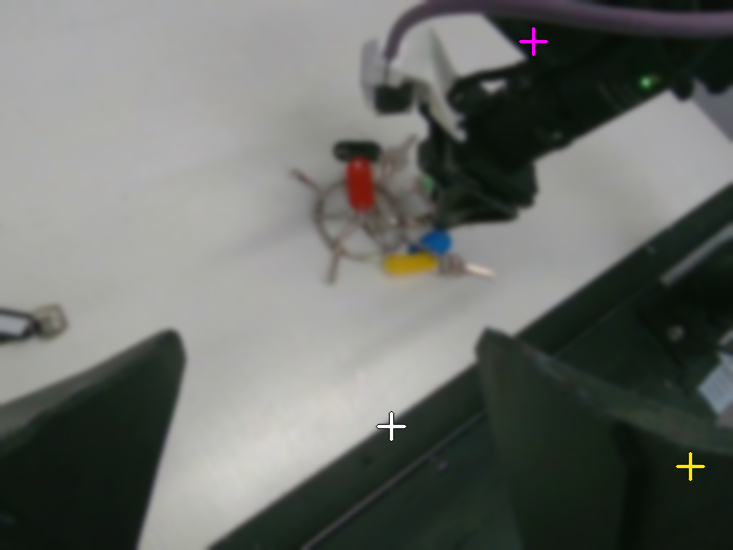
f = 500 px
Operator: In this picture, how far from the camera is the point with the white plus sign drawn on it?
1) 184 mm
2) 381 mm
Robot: 2
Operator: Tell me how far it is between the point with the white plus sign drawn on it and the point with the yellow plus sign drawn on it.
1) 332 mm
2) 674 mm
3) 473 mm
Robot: 1
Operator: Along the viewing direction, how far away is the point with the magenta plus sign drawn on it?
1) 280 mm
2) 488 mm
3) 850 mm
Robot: 1
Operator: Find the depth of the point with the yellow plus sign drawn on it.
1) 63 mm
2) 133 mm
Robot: 1
